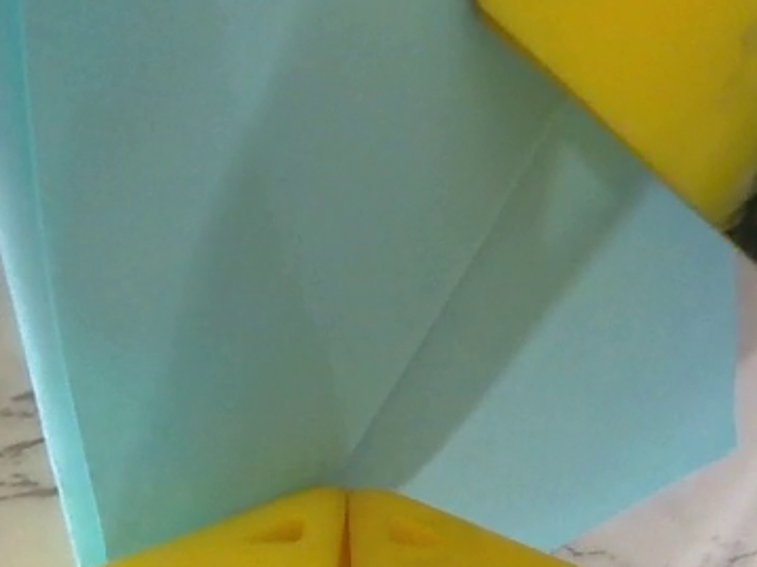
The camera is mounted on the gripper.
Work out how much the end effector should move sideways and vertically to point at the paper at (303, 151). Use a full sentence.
In its own frame, the gripper should go toward the paper at (303, 151) by 5 millimeters to the left and 44 millimeters up.
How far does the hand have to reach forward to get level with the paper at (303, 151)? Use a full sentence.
Along the tool axis, the paper at (303, 151) sits beyond the tool tip by 6 millimeters.
